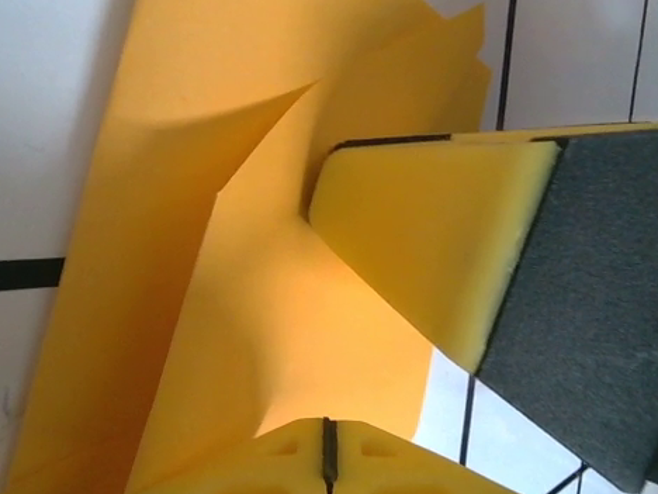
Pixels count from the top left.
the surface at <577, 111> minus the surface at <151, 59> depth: 10cm
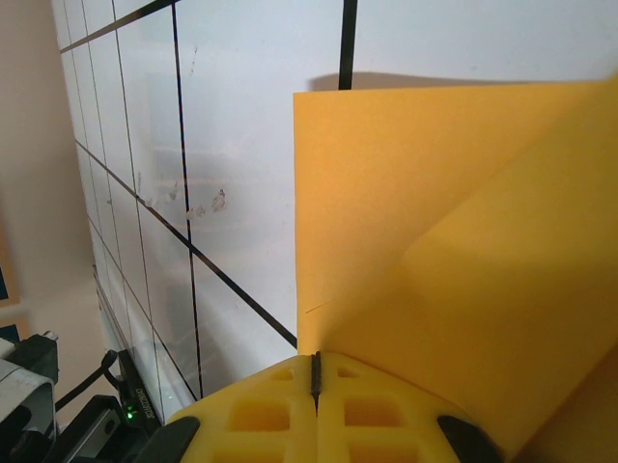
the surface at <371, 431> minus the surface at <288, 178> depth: -4cm
